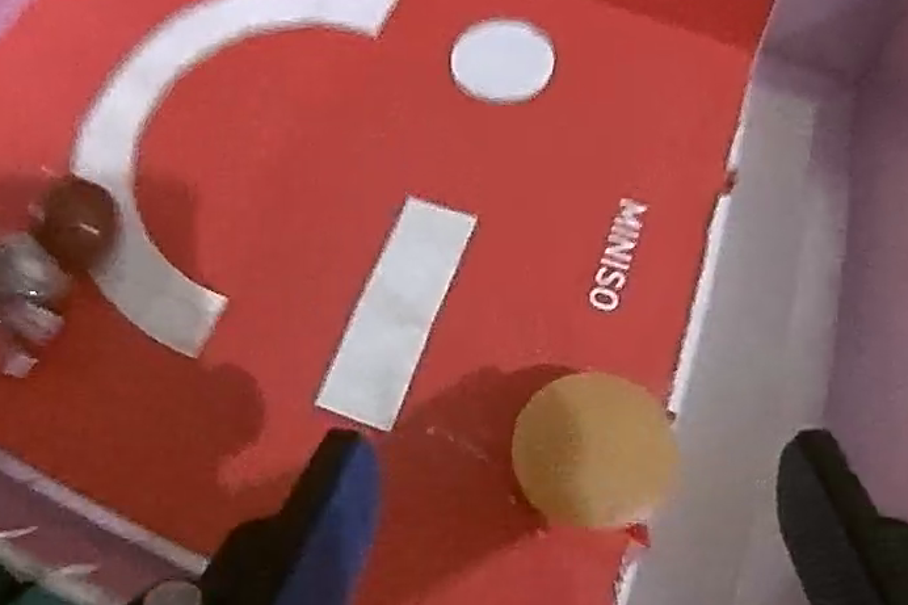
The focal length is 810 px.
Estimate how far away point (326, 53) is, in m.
0.243
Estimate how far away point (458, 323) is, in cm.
20.6
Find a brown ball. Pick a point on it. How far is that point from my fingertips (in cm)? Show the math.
Where the fingertips would meet: at (583, 461), depth ≈ 12.9 cm
Brown ball: at (591, 433), depth ≈ 18.0 cm
Ahead = object depth − fingertip depth = 18.0 − 12.9 = 5.1 cm
Right of the fingertips ≈ 0.2 cm
Down from the fingertips ≈ 0.8 cm
Straight-line distance = √(ahead² + right² + down²) = √(5.1² + 0.2² + 0.8²) = 5.2 cm
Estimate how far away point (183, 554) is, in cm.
16.5
